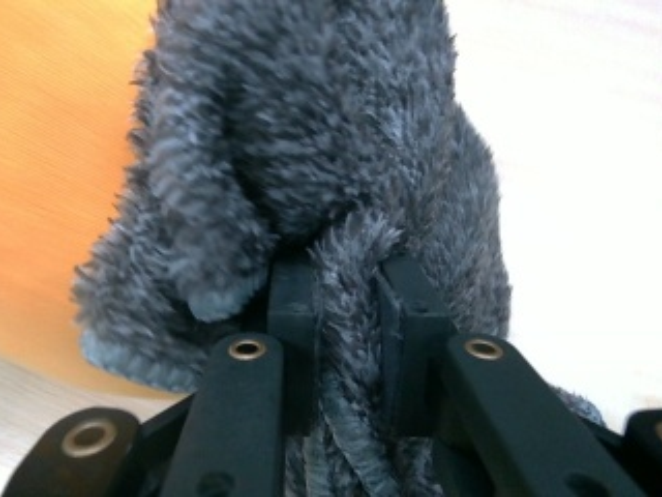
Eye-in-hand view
Prompt: Farther one, the grey cloth near (317, 133) or the point at (650, 290)?
Response: That's the point at (650, 290).

Prompt: Farther one, the point at (489, 73) or the point at (247, 261)?
Response: That's the point at (489, 73).

Prompt: What's the distance from my viewpoint to the point at (371, 255)? I need it in millimetres.
Response: 89mm or so.

Prompt: Is distance camera to the point at (185, 131) smaller than 50mm?
Response: No

Prompt: Range to the point at (92, 216)? I need it in millimetres.
Response: The point at (92, 216) sits about 89mm away.

Prompt: distance from camera to the point at (238, 222)? I need it in millimetres.
Response: It's roughly 80mm from the lens.

